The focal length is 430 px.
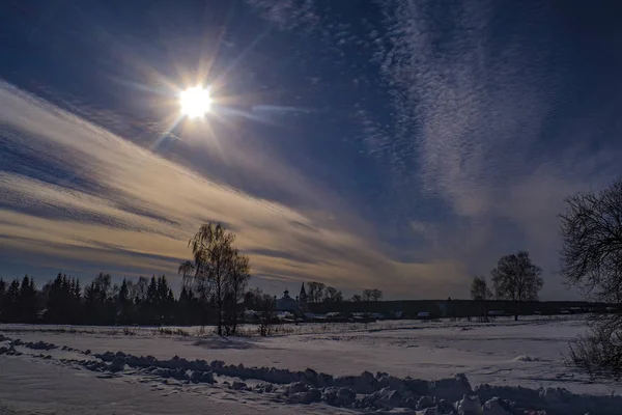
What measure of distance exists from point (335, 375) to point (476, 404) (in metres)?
5.87

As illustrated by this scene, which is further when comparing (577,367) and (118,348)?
(118,348)

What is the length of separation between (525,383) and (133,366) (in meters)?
13.2

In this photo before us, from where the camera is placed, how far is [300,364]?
54.9ft

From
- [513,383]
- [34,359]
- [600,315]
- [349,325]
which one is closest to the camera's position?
[513,383]

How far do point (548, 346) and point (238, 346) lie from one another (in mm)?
18667

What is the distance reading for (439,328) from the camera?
5144 cm

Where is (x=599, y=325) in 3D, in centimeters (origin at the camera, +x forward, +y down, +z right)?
(1452, 401, 984)

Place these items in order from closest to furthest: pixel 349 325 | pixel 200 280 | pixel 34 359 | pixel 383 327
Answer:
pixel 34 359 → pixel 200 280 → pixel 383 327 → pixel 349 325

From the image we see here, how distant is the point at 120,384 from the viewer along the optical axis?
12.1 metres

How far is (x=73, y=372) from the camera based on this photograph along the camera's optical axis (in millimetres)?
14398

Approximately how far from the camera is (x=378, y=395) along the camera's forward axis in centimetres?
979

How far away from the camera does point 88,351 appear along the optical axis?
815 inches

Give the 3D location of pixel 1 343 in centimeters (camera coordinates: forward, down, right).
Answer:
(2711, 867, -1969)

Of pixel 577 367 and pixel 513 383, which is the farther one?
pixel 577 367

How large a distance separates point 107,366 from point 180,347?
36.3 feet

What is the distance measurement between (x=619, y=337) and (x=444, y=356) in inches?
314

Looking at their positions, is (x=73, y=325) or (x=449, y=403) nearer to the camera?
(x=449, y=403)

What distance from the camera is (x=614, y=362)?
44.9ft

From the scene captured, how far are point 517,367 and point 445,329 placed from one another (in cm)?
3545

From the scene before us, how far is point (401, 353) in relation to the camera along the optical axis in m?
21.7

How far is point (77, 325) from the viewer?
78.7 meters

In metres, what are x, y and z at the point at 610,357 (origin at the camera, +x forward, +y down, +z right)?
(13.84, 4.87, 9.72)
